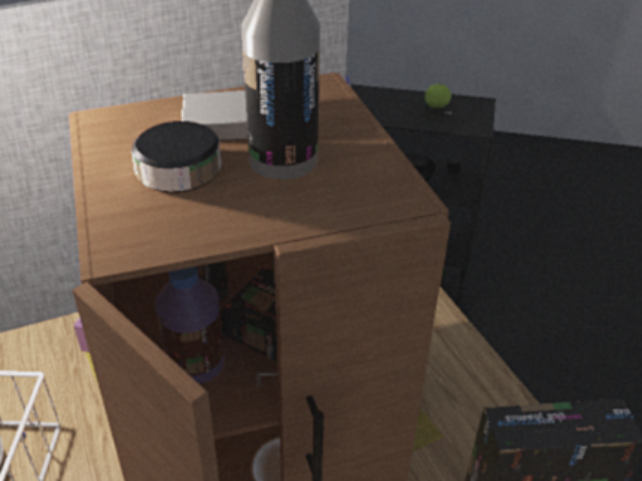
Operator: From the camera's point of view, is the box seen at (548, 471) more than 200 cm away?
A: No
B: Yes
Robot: A
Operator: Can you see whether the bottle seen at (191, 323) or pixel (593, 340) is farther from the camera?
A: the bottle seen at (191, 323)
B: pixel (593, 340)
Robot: B
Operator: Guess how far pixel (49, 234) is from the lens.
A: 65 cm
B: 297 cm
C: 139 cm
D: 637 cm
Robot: C
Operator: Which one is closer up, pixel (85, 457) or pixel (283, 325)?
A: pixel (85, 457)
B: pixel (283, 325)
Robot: B
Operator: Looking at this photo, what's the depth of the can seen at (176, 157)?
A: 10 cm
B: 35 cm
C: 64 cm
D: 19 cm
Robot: C
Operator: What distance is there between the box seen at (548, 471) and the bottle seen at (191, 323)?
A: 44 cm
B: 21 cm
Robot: A
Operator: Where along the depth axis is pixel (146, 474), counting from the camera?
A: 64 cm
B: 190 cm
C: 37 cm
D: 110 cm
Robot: A
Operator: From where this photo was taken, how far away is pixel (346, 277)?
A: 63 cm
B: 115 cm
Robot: A
